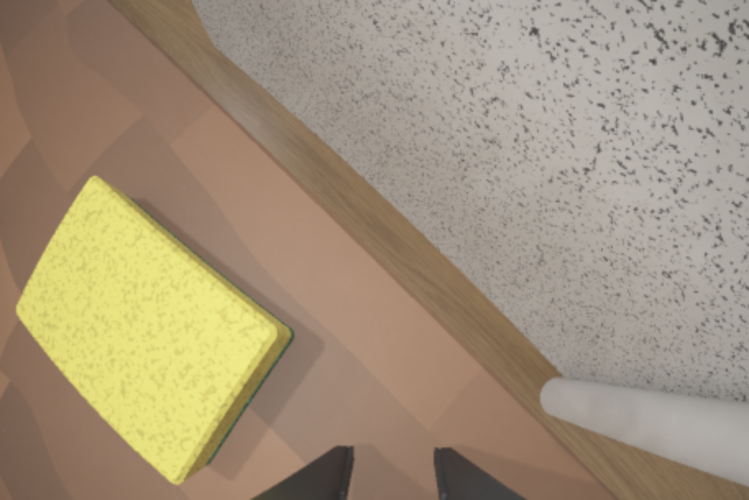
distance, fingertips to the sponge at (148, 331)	9 centimetres
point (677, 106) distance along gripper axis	10 centimetres
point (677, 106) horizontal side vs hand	right
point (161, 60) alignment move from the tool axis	left by 12 centimetres; up by 17 centimetres
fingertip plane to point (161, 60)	6 centimetres
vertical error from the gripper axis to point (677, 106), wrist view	up by 17 centimetres
